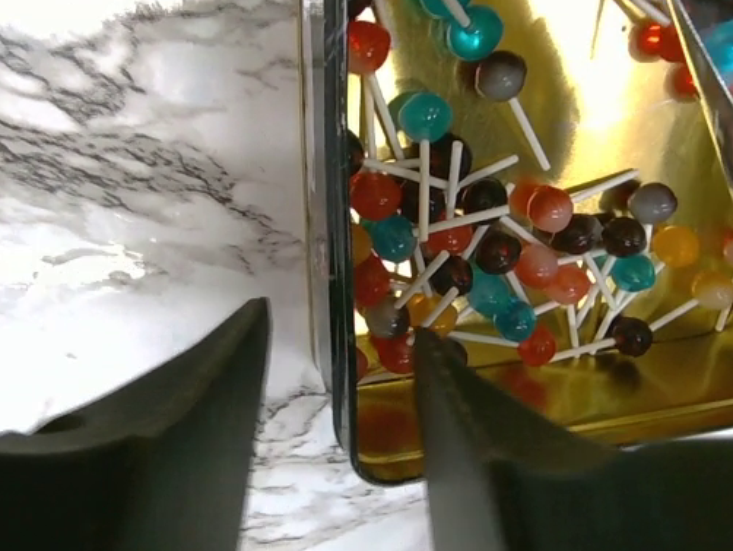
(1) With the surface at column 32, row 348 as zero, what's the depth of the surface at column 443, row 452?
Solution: Approx. -5.7 cm
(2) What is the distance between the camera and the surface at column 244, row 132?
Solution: Approx. 16.2 cm
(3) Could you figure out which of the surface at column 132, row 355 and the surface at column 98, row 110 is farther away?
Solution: The surface at column 132, row 355
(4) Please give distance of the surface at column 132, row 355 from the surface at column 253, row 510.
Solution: Approx. 7.8 cm
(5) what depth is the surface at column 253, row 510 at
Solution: Approx. 21.3 cm
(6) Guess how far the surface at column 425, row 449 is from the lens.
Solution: Approx. 15.0 cm
